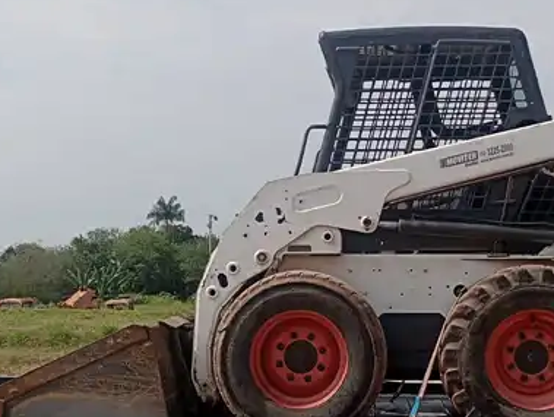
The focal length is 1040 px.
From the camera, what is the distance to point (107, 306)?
53725mm

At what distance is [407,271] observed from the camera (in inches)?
223

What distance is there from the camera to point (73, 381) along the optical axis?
5.54m

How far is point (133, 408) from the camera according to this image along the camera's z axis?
18.0ft

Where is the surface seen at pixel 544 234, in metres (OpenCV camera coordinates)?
(1.49, 0.14, 5.68)

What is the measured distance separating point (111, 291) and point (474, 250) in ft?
213

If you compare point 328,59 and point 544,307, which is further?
point 328,59

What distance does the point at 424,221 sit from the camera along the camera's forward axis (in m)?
5.79

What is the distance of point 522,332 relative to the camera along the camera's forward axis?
5269 millimetres

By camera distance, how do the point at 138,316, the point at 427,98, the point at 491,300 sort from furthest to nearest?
the point at 138,316, the point at 427,98, the point at 491,300

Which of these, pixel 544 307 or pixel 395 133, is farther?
pixel 395 133

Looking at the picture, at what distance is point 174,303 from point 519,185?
168 ft

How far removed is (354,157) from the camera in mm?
6293

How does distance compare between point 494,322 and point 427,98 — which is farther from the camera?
point 427,98

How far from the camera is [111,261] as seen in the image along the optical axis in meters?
74.2

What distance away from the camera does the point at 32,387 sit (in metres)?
5.58

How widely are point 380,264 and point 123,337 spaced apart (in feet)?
4.74

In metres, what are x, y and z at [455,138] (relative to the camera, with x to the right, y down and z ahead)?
(1.07, -0.42, 6.20)

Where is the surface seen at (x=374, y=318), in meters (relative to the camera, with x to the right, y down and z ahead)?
(0.52, 0.58, 5.41)

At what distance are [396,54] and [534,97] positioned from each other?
2.82ft

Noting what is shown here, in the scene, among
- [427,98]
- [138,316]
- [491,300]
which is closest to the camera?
[491,300]

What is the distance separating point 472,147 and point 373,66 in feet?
3.21

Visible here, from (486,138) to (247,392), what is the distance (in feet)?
6.15
